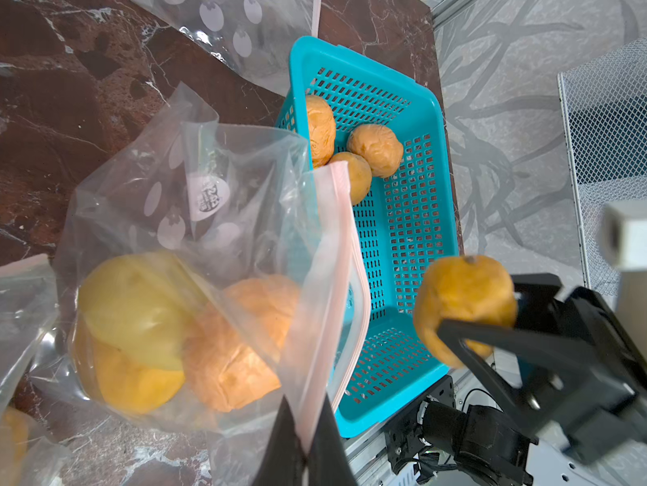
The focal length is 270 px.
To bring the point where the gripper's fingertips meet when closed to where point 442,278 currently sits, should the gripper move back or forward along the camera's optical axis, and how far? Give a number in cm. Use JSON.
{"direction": "forward", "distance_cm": 11.5}

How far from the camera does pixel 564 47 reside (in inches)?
21.33

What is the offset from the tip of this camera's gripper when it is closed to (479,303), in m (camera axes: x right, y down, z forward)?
(0.113, -0.011, 0.099)

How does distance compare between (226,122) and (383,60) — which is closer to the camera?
(226,122)

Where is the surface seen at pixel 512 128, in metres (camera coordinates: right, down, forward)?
(0.407, -0.231, 0.616)

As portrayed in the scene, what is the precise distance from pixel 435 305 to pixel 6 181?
1.090ft

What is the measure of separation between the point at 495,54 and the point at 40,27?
76.8 centimetres

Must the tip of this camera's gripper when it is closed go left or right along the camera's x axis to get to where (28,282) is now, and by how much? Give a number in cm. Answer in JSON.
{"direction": "left", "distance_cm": 12.4}

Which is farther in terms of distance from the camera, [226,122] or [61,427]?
[226,122]

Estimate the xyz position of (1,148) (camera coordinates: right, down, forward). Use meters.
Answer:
(-0.242, -0.067, 0.187)

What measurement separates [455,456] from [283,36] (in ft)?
1.966

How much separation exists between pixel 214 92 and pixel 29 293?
0.256 meters

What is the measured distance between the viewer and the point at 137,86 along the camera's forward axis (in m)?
0.248

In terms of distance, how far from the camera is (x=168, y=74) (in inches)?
10.49

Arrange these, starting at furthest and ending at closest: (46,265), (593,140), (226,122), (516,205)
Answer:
(516,205), (593,140), (226,122), (46,265)

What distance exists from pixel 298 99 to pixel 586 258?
52.4 centimetres

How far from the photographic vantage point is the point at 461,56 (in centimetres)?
67.1

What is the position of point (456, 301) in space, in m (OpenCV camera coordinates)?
(0.093, 0.038, 0.198)

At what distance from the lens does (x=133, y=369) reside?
0.170 meters

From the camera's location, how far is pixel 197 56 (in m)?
0.288

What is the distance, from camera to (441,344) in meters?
0.208

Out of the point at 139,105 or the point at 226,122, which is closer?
the point at 139,105

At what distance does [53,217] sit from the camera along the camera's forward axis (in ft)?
0.668

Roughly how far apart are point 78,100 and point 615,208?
40.1 centimetres

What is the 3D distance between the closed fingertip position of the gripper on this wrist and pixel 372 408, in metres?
0.217

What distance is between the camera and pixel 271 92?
1.133 ft

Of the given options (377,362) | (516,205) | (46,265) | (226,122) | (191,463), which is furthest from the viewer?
(516,205)
